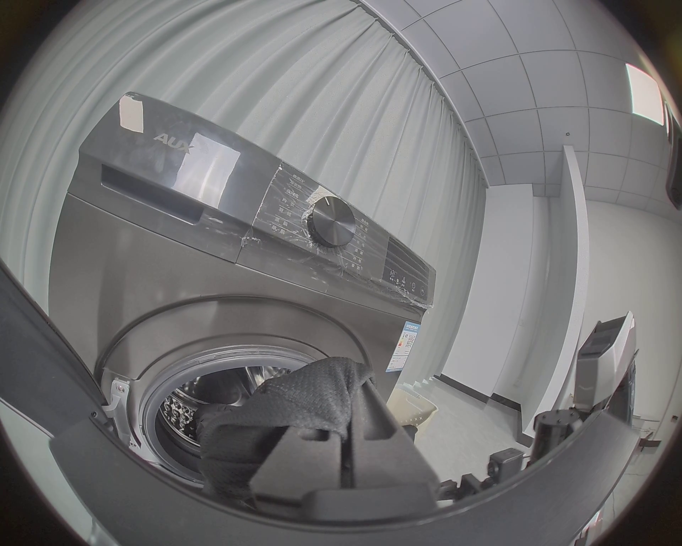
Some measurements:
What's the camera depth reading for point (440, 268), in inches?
59.4
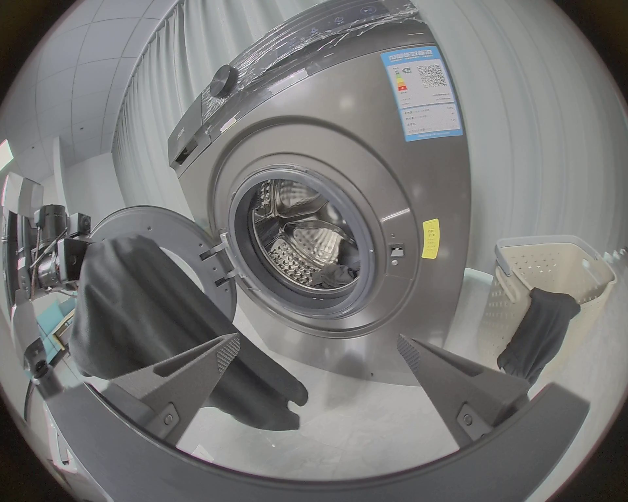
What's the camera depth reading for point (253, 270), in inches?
16.5
